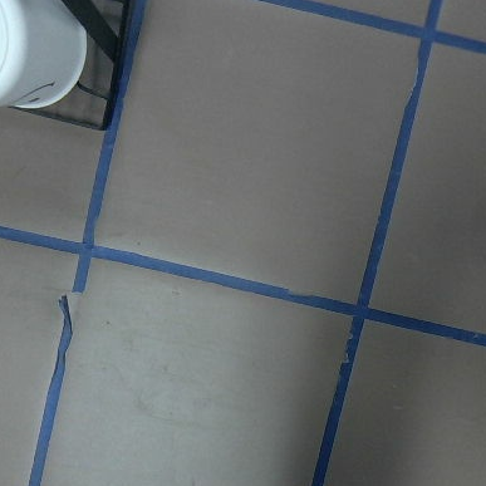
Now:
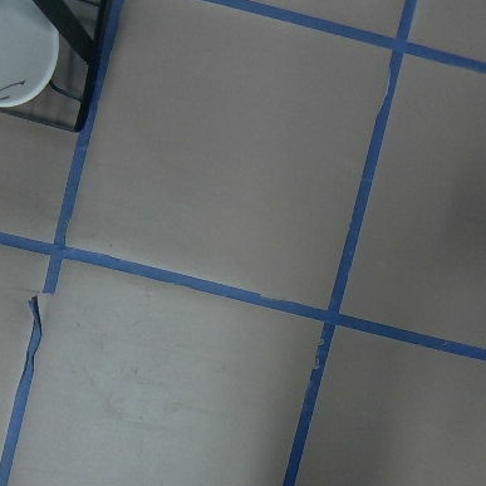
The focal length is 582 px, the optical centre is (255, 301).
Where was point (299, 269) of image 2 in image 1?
[327, 264]
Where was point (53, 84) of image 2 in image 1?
[80, 84]
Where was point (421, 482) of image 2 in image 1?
[452, 475]
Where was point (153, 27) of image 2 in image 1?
[177, 21]
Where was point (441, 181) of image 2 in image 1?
[470, 172]
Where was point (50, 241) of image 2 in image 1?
[79, 240]
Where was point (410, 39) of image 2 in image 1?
[438, 27]
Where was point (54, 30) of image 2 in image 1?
[82, 29]
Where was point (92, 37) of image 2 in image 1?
[117, 34]
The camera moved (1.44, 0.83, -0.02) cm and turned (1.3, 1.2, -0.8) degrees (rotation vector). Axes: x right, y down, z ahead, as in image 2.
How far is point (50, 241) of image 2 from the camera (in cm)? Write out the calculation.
In image 1: (79, 240)
Lens distortion: small
Corrected for the turn = (79, 240) rotated by (-1.3, -1.2, 0.8) degrees = (67, 250)
Disparity in x = 67 - 50 = 17 px
Pixels from centre = 67 - 255 = -188 px
Depth = (focal length * move right - pixels from centre * move ahead) / disparity = (582 * 1.44 - (-188) * (-0.02)) / 17 = (838.08 - 3.76) / 17 = 834.32 / 17 = 49.1 cm
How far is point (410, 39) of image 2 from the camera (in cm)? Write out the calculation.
In image 1: (438, 27)
Lens distortion: small
Corrected for the turn = (438, 27) rotated by (-1.3, -1.2, 0.8) degrees = (427, 47)
Disparity in x = 427 - 410 = 17 px
Pixels from centre = 427 - 255 = 172 px
Depth = (focal length * move right - pixels from centre * move ahead) / disparity = (582 * 1.44 - 172 * (-0.02)) / 17 = (838.08 - (-3.44)) / 17 = 841.52 / 17 = 49.5 cm
